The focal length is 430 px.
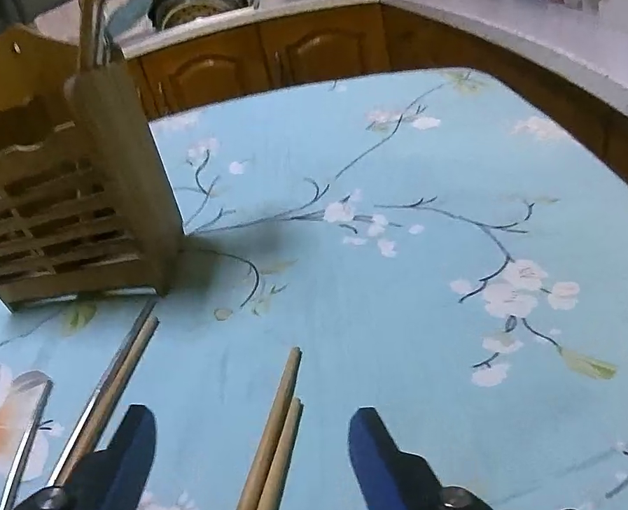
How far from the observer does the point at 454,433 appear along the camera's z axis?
15.4 centimetres

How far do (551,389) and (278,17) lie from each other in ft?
3.883

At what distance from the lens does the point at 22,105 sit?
0.693ft

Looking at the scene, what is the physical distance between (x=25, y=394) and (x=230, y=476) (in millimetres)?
141

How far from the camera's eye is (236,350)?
0.675 ft

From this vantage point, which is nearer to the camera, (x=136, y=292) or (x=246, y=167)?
(x=136, y=292)

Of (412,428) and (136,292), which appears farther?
(136,292)

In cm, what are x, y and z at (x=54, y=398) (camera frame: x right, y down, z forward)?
(-13.9, 7.6, 19.4)

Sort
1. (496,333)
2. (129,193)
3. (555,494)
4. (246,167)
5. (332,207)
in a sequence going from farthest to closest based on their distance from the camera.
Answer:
(246,167)
(332,207)
(129,193)
(496,333)
(555,494)

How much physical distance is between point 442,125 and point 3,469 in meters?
0.413

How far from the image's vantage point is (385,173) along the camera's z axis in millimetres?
316

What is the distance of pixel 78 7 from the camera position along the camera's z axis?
1.355 meters

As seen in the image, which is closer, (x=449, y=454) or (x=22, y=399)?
(x=449, y=454)

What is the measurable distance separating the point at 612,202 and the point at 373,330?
209 millimetres

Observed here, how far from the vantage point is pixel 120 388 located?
19.5cm

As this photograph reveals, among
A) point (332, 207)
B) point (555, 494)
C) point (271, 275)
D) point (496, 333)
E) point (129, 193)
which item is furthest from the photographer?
point (332, 207)

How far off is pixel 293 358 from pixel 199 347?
0.051 metres

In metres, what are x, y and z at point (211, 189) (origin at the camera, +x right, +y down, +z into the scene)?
(-0.082, -0.054, 0.342)

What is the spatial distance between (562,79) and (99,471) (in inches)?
21.01

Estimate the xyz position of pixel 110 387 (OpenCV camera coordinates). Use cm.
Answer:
(-10.3, 6.7, 19.6)

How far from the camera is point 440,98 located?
0.420m

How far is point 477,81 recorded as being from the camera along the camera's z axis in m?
0.456

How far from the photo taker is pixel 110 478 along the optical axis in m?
0.074
